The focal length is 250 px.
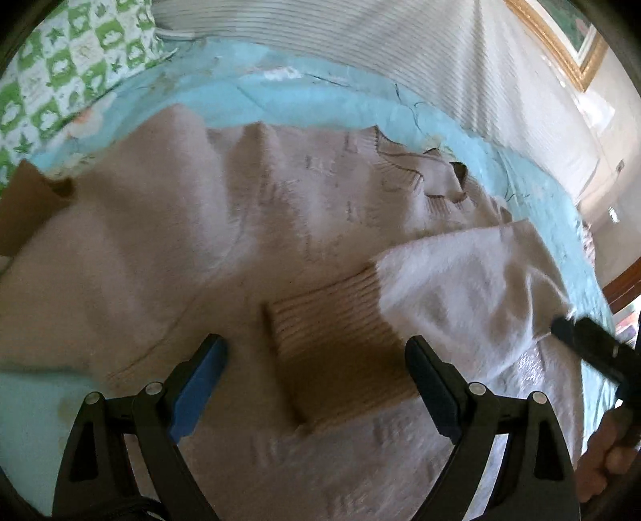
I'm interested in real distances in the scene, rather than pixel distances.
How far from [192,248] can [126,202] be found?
52 millimetres

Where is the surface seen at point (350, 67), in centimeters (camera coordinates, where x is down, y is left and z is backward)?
(-31.0, -5.3, -28.7)

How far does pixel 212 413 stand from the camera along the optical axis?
0.092 meters

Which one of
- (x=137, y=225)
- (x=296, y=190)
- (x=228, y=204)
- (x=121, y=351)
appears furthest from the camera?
(x=296, y=190)

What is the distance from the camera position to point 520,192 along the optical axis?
13.38 inches

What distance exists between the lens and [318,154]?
183 mm

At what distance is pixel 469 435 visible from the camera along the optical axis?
4.8cm

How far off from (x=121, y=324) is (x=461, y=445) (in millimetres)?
142

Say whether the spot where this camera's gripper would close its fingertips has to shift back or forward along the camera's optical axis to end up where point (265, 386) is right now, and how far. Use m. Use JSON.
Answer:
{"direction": "back", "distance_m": 0.025}

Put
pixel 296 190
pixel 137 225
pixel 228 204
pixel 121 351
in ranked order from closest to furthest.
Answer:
pixel 121 351, pixel 137 225, pixel 228 204, pixel 296 190

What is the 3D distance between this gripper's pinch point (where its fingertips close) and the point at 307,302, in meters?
0.019

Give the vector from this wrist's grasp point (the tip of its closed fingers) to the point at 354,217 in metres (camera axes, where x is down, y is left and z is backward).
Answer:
(-0.070, -0.026, -0.036)

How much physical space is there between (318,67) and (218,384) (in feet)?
1.233

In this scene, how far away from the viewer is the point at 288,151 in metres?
0.170

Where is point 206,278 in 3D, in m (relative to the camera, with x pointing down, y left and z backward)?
(0.005, 0.055, -0.115)

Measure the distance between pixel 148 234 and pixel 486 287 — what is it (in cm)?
25.2

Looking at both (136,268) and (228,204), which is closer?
(136,268)

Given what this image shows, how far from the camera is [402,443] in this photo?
0.108 metres

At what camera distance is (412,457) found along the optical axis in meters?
0.104

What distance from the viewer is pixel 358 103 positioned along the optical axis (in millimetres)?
243

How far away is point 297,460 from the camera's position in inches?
3.62

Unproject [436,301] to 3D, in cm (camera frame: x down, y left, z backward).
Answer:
(2.3, -8.3, -15.5)

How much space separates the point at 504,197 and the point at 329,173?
0.351m

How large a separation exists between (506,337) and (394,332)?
0.430 ft

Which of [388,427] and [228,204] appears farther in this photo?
[228,204]

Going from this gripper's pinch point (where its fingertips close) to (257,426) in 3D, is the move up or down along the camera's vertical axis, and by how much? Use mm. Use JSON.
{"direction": "down", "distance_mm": 38}

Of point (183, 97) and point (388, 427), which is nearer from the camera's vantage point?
point (388, 427)
